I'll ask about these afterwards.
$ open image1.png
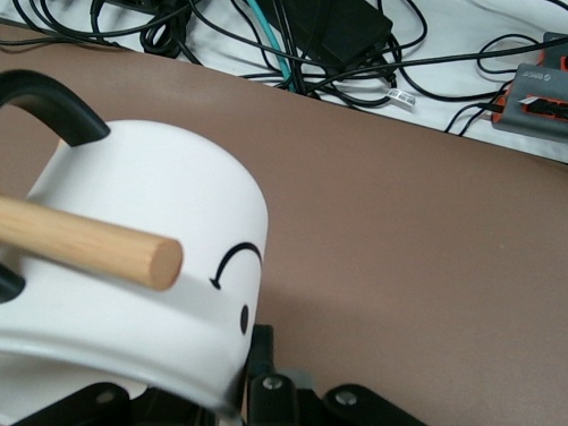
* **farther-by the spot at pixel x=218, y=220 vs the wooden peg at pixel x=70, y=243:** 4 centimeters.
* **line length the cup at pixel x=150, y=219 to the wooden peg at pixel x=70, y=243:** 3 centimeters.
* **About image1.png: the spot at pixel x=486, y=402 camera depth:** 39 centimeters.
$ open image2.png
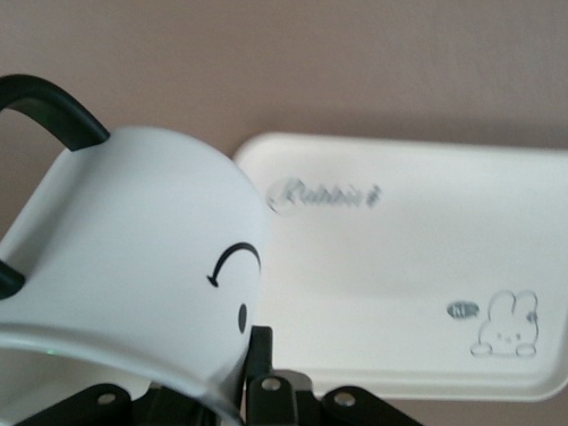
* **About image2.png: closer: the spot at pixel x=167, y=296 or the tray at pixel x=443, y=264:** The spot at pixel x=167, y=296.
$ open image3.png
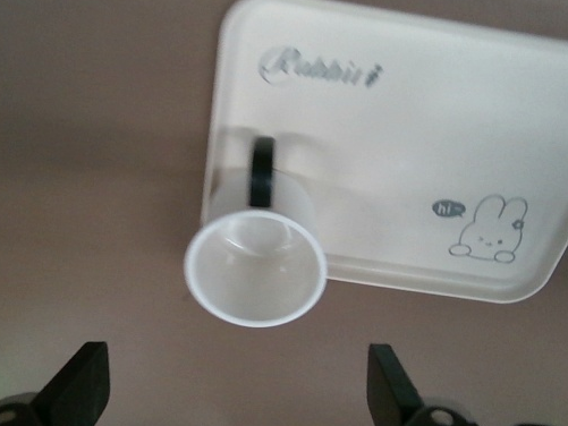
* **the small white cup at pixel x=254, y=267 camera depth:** 37 centimeters.
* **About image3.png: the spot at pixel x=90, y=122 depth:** 34 centimeters.
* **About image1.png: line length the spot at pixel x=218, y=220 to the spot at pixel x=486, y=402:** 36 centimeters.
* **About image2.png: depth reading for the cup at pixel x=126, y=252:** 11 centimeters.
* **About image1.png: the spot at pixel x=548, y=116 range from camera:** 46 centimeters.
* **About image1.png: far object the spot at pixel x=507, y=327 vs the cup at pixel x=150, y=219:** The spot at pixel x=507, y=327.
